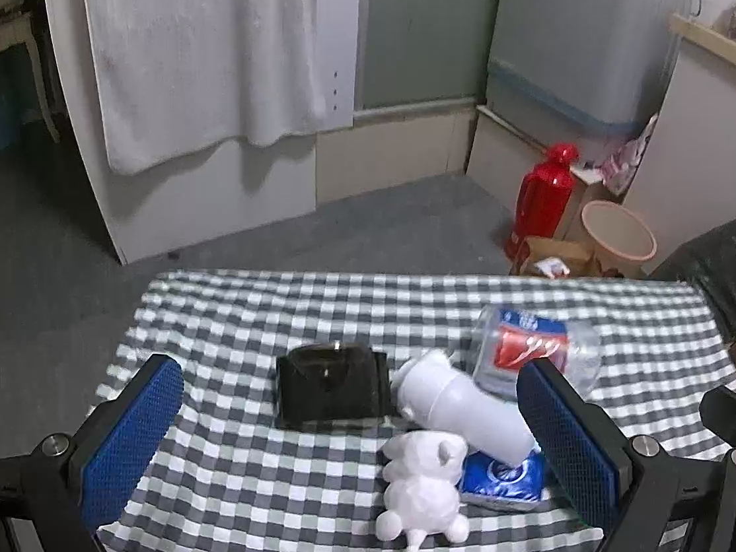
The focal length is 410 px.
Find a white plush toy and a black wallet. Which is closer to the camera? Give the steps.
White plush toy: at (421, 499), depth ≈ 18.5 cm
Black wallet: at (322, 383), depth ≈ 24.3 cm
Comparison: 18.5 < 24.3
Answer: white plush toy
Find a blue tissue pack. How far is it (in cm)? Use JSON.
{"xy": [487, 484], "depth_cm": 20.3}
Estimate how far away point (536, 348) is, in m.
0.237
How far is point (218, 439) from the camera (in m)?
0.237
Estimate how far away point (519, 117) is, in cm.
112.9
